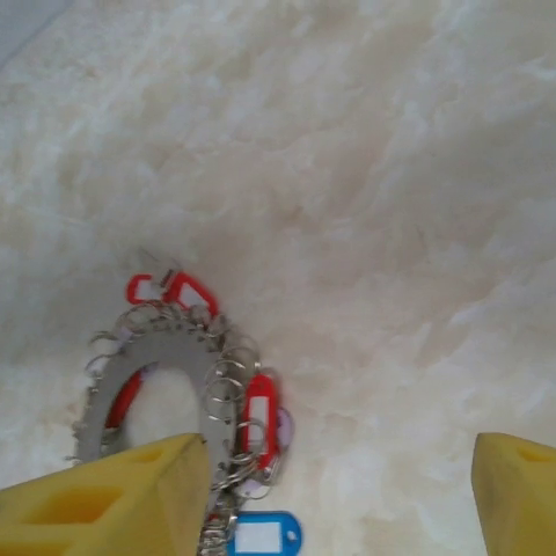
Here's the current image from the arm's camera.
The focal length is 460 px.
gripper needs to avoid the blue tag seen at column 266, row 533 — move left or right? right
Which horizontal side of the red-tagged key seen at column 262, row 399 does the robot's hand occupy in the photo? right
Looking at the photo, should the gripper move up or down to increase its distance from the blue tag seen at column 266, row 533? up
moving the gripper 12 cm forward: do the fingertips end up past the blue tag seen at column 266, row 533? yes
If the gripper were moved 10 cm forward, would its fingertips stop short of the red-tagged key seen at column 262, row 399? yes
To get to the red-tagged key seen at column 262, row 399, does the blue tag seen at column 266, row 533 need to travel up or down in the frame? up
